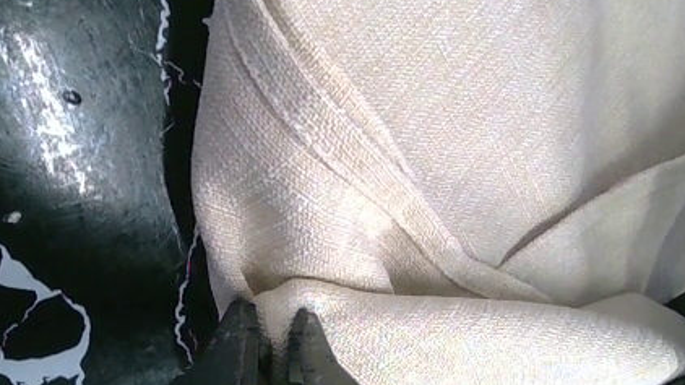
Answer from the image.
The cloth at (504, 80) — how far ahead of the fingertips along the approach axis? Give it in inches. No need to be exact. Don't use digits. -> Three inches
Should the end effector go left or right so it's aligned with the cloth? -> Right
